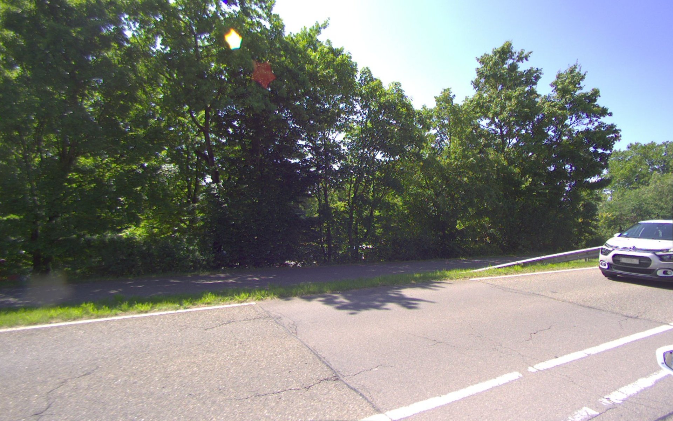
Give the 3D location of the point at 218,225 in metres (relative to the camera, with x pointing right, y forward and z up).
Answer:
(-4.06, 11.64, -0.41)

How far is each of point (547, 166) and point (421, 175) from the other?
7480 mm

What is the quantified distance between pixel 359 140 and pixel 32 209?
34.9 feet

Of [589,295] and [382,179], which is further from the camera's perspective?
[382,179]

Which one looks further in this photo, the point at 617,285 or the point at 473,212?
the point at 473,212

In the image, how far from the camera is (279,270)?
10.6 meters

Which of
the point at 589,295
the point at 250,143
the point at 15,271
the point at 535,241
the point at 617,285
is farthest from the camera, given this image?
the point at 535,241

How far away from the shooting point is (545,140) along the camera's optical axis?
18.3 meters

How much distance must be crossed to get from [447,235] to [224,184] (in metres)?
11.1

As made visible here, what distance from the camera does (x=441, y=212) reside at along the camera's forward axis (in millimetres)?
16561

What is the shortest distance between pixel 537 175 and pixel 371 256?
10.6m

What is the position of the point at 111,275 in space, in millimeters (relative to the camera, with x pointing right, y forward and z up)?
(-6268, 9516, -1662)

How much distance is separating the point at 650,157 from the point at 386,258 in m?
73.1

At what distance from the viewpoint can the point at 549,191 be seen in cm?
1786

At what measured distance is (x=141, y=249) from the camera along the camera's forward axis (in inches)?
421

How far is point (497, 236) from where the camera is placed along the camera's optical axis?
1855 cm

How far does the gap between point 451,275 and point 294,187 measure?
6723mm

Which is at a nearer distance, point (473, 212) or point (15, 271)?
point (15, 271)

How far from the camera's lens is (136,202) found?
10.3 m

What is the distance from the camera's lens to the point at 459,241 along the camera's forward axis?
18538mm

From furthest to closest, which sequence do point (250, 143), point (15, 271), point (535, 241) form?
point (535, 241)
point (250, 143)
point (15, 271)

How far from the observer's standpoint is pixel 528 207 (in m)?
18.8

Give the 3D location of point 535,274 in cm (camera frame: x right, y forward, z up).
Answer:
(476, 837, -144)
